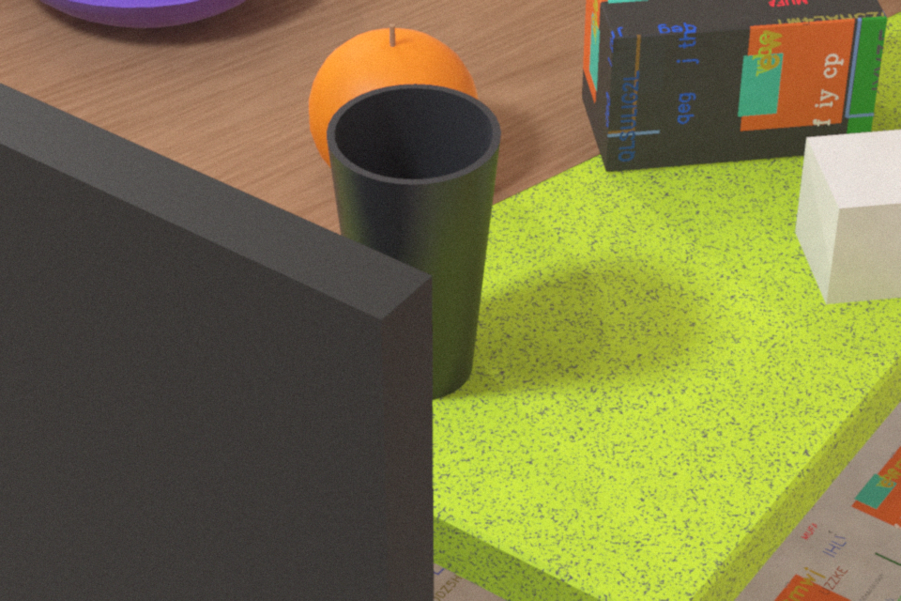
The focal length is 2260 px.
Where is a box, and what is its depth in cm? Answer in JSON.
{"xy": [726, 77], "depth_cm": 99.8}
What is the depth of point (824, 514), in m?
2.182
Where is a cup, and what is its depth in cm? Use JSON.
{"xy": [422, 209], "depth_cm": 83.2}
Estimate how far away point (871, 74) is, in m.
1.008
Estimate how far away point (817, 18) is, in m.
0.989
